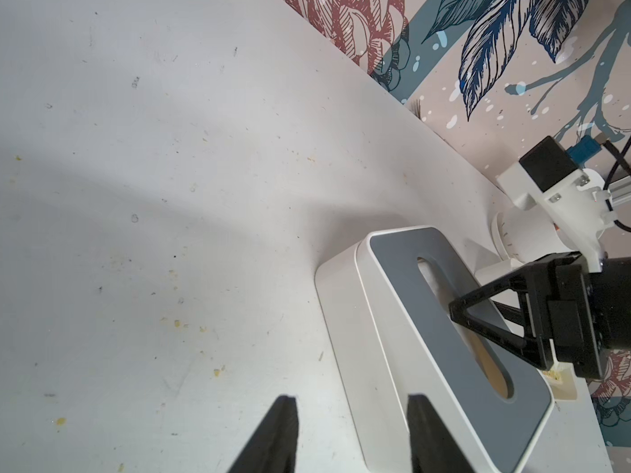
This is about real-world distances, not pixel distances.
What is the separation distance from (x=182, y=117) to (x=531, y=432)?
0.349 metres

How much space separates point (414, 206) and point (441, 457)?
1.281ft

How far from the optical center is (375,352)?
0.223 meters

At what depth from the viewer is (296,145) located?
335 millimetres

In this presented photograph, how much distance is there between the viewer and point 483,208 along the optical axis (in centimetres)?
56.8

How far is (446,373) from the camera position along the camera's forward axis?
18.2 centimetres

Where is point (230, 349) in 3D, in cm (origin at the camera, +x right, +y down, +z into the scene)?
(-5.8, 7.5, 22.3)

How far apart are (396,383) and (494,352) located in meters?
0.084

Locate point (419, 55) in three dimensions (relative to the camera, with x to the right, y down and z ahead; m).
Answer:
(0.180, -0.290, 0.495)

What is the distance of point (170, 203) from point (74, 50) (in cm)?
12.2

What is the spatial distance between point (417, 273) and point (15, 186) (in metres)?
0.254

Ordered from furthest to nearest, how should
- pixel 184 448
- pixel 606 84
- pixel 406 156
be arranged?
1. pixel 606 84
2. pixel 406 156
3. pixel 184 448

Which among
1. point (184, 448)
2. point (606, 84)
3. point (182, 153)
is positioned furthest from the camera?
point (606, 84)

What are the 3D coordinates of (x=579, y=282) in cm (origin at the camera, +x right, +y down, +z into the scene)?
(16.6, 2.7, 16.9)

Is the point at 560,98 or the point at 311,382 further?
the point at 560,98

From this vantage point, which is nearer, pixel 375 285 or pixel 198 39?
pixel 375 285

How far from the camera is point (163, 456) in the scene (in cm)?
18.4

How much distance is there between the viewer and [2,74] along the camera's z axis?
213 millimetres

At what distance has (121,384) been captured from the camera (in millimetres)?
186

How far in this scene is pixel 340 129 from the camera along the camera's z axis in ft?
1.280

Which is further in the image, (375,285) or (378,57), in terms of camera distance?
(378,57)

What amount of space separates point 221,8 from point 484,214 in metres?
0.525

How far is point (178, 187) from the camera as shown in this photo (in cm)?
24.6
